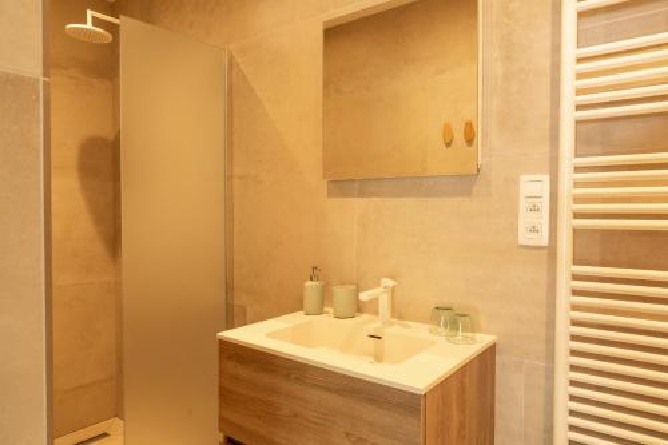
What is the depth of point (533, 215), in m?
1.22
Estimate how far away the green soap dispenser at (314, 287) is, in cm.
160.8
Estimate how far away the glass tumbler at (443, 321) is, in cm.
132.2
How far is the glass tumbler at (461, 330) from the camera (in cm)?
129.2
